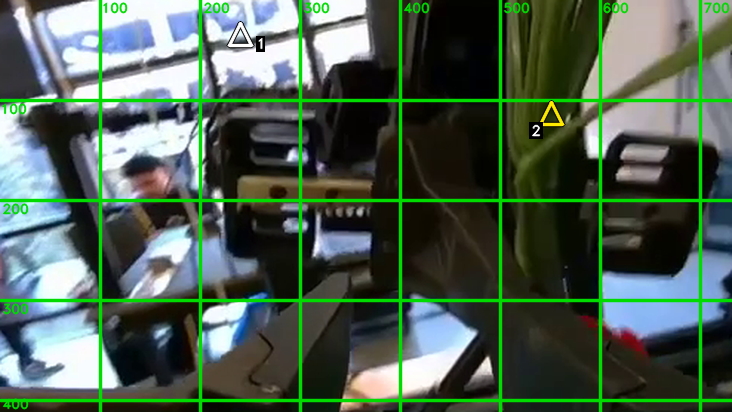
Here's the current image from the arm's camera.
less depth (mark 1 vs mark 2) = Mark 2.
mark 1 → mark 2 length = 3.52 m.
